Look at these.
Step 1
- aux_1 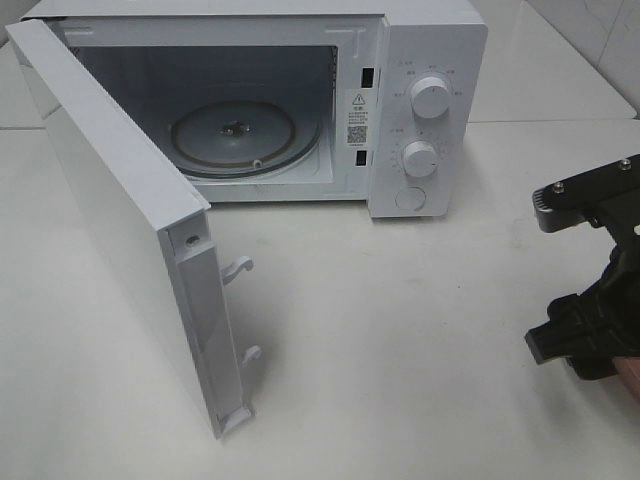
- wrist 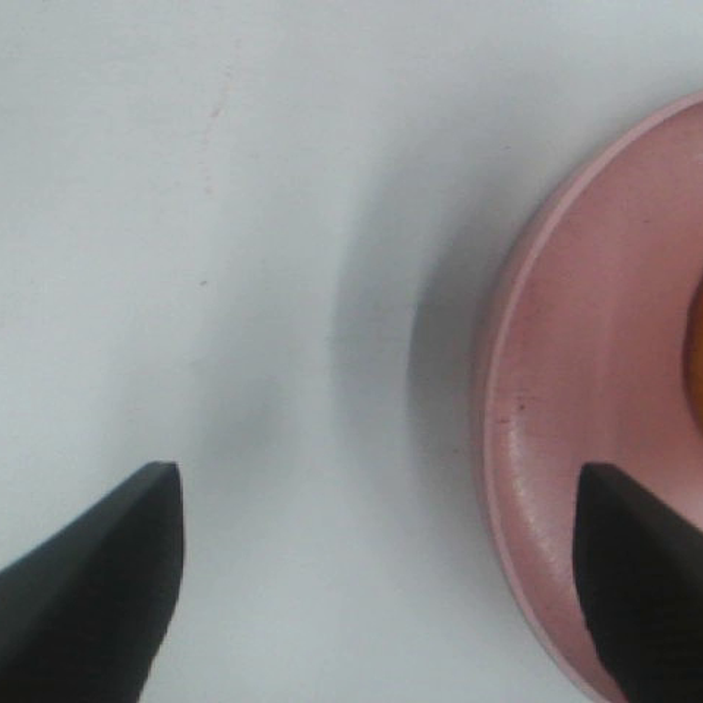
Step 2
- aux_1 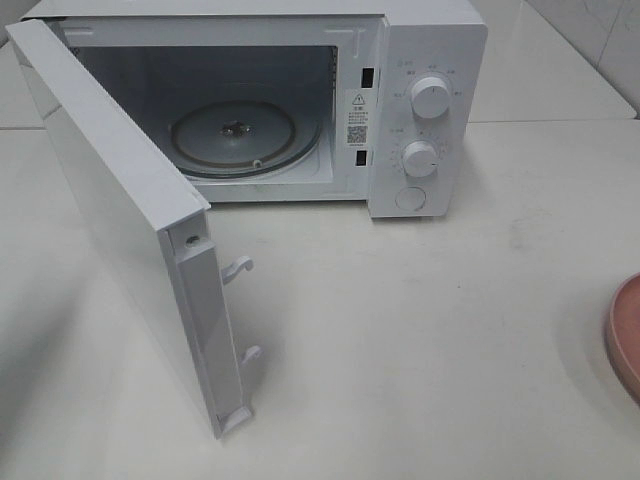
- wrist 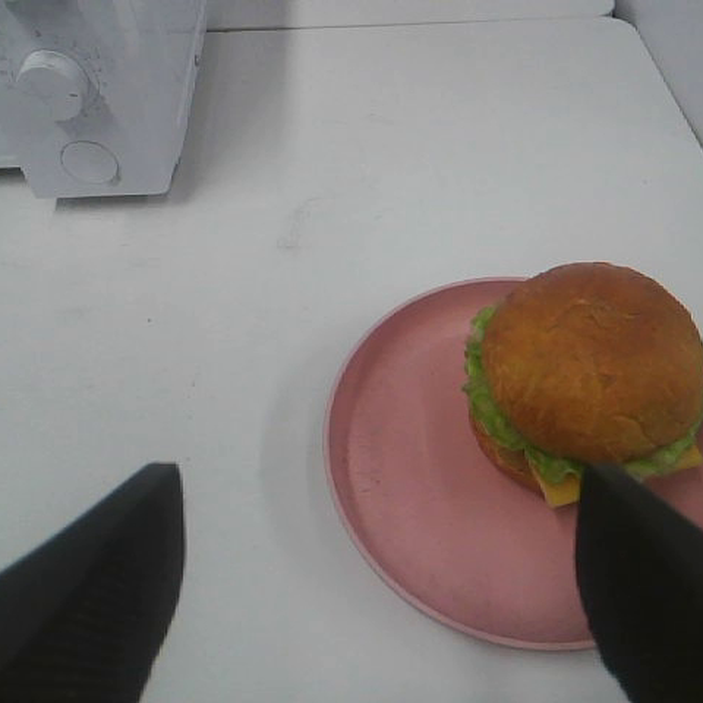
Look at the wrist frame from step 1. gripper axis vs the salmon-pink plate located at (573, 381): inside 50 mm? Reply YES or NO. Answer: NO
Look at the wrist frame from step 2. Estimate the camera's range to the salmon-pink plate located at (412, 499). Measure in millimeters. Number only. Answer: 370
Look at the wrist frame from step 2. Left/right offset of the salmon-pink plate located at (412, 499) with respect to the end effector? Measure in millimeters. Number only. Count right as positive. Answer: +19
